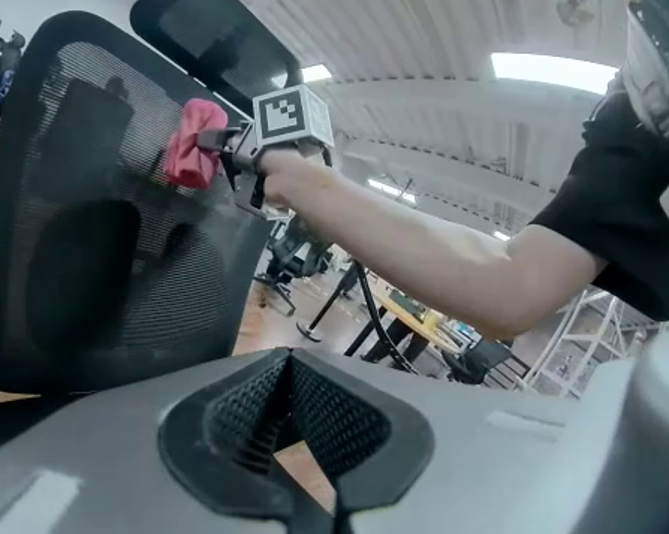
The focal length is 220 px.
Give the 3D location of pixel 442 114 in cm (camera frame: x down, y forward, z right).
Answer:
(-179.7, 236.8, 139.4)

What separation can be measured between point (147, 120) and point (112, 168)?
85 millimetres

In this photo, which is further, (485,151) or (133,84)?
(485,151)

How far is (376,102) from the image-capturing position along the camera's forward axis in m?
2.44

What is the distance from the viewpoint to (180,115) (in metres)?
0.24

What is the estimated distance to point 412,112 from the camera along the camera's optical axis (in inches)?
104.18

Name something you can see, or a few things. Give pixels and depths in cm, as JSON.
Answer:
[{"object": "pink cloth", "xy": [198, 141], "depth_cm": 25.9}]

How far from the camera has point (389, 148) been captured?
3765 mm

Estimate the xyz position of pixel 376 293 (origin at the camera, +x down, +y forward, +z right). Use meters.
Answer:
(0.177, 1.514, 0.276)

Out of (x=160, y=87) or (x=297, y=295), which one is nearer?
(x=160, y=87)

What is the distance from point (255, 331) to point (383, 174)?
4.00 metres

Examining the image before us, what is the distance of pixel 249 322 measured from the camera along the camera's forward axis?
5.439ft

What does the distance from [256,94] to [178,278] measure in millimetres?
365

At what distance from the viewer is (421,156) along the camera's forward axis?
3.42 metres

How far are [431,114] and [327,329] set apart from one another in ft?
9.52

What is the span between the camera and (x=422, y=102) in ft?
6.70

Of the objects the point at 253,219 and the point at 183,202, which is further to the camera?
the point at 253,219

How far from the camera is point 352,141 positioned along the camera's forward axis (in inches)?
168.04
